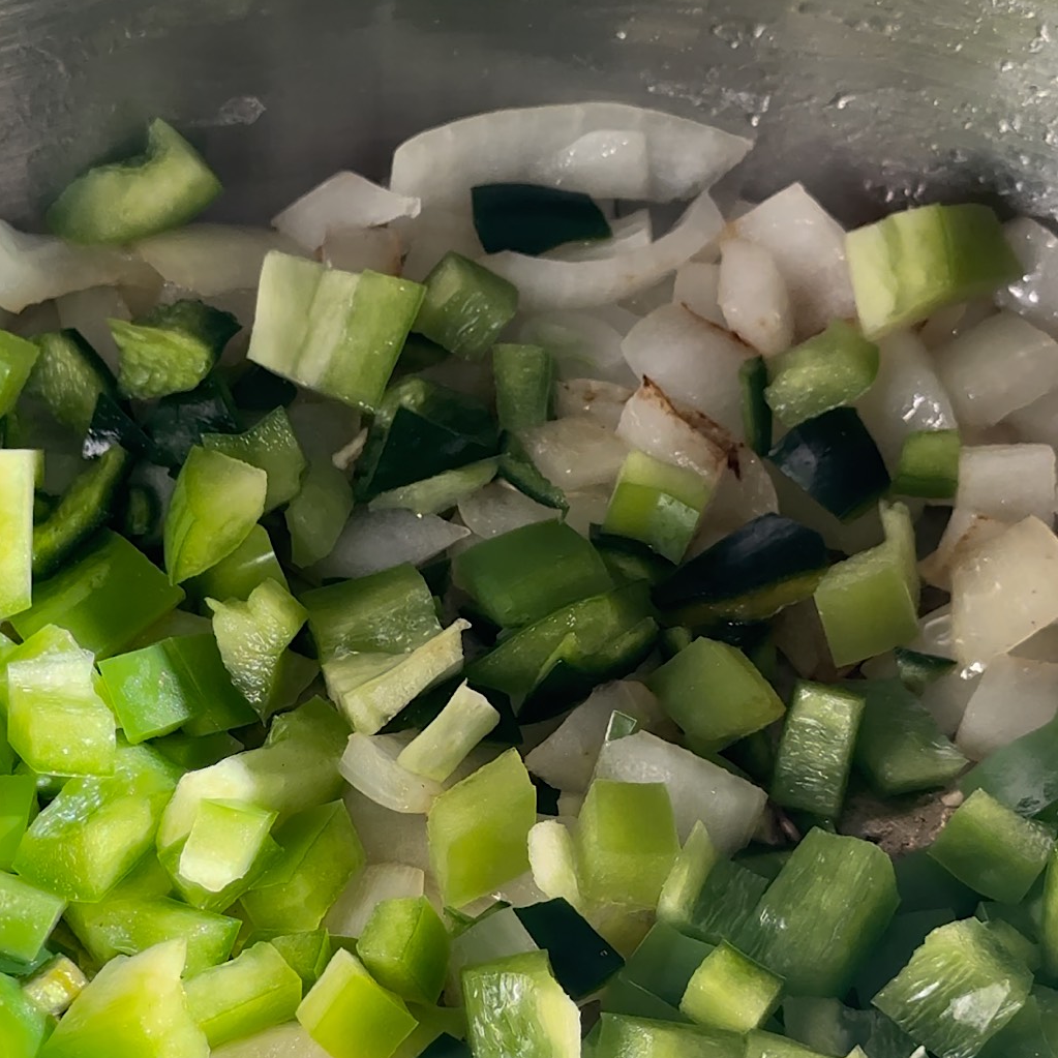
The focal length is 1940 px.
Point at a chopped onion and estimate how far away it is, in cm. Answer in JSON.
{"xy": [569, 152], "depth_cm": 21.9}
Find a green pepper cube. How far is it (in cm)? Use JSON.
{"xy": [127, 1044], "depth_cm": 18.0}
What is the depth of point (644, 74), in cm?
21.8
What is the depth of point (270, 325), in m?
0.207
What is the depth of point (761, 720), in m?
0.197
